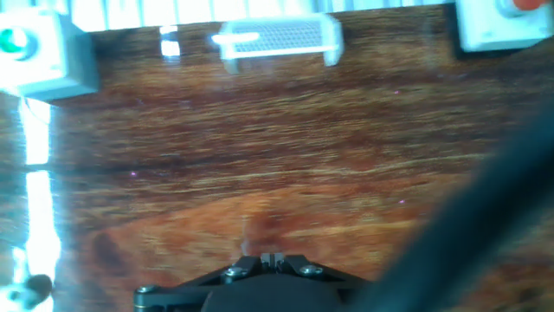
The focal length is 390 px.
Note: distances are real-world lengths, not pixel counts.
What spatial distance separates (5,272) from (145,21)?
31.4cm

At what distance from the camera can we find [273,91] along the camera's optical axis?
441mm

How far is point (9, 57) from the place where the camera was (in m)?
0.352

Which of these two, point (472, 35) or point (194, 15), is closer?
point (472, 35)

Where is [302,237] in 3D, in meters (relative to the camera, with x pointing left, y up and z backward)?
(-0.025, -0.095, -0.432)

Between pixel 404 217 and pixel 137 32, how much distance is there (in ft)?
1.192

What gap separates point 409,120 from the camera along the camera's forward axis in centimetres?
44.2

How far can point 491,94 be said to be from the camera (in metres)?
0.446

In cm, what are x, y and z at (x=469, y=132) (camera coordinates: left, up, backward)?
(-21.4, 2.3, -44.3)

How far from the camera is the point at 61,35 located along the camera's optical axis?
0.369 meters

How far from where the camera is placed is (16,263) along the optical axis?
423 millimetres

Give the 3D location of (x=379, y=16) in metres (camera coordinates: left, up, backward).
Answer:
(-0.114, 0.156, -0.449)

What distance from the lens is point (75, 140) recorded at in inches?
17.02

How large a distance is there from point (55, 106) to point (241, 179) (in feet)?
0.724

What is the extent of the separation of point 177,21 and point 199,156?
156 millimetres

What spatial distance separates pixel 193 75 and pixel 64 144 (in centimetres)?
16.0

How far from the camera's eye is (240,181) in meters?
0.434

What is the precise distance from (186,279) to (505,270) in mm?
352

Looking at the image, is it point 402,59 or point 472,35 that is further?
point 402,59

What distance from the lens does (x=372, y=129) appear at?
0.441 metres
